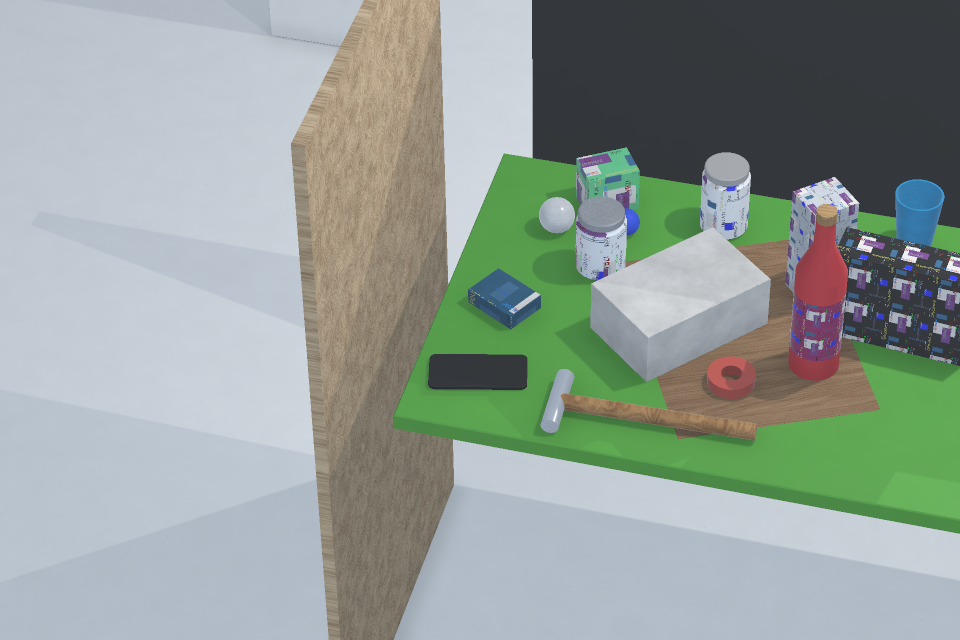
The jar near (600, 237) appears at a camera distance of 4.36 m.
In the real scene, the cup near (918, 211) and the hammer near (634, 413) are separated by 0.57 m, point to point.
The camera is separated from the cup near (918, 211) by 4.38 m.
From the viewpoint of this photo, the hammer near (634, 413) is 4.19 m away.
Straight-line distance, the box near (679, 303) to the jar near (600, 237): 0.19 m.
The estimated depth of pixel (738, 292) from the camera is 4.27 m.
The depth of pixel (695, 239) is 4.36 m.
